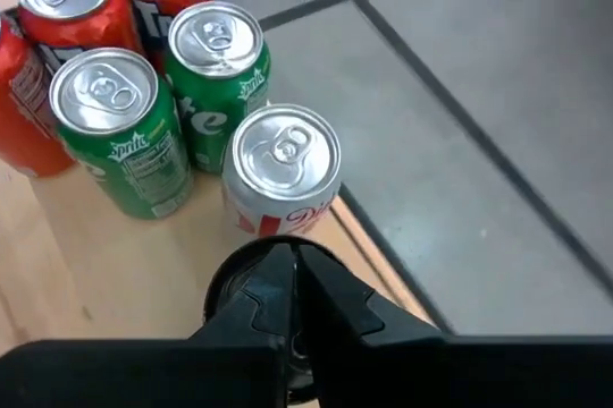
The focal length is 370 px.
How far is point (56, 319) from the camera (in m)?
0.39
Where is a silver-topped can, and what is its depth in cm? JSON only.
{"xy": [111, 100], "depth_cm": 18.6}
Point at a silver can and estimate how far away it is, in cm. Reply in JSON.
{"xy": [280, 177], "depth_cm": 17.8}
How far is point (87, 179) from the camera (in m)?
0.29
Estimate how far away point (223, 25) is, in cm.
20.7
